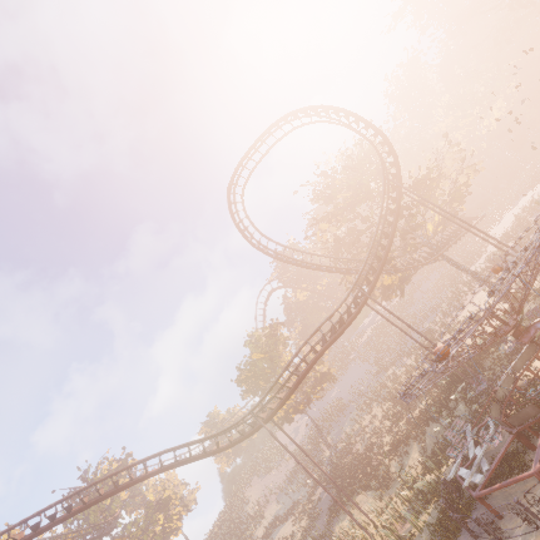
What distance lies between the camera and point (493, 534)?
12.2 meters

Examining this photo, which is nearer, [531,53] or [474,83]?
[474,83]

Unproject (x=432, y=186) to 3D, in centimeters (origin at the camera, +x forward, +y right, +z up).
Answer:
(3569, 1418, 749)

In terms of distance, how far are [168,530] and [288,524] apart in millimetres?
15405

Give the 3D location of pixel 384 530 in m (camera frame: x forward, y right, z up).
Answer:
(20.67, 5.43, -12.52)

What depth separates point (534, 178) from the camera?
182 feet

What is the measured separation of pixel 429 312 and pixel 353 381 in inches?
602

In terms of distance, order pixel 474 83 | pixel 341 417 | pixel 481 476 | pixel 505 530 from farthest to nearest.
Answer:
pixel 474 83 > pixel 341 417 > pixel 481 476 > pixel 505 530

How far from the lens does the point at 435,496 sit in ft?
66.3

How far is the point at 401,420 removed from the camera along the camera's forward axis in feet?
121

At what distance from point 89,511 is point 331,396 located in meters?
38.5

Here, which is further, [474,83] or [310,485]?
[474,83]

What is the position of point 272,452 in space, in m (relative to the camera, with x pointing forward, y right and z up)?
(70.03, 0.15, -30.60)

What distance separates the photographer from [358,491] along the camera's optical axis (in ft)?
109

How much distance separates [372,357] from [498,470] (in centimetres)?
4983

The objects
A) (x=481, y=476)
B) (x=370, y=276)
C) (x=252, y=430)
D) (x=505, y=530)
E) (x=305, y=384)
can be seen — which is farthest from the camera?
(x=305, y=384)

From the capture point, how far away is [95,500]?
23476 mm

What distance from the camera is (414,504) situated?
23.3 m

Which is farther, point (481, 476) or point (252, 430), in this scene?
point (252, 430)

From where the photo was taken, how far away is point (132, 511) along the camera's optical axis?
202 ft

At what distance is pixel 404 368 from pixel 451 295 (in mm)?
11049

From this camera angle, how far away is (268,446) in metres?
73.7

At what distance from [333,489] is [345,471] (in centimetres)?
187
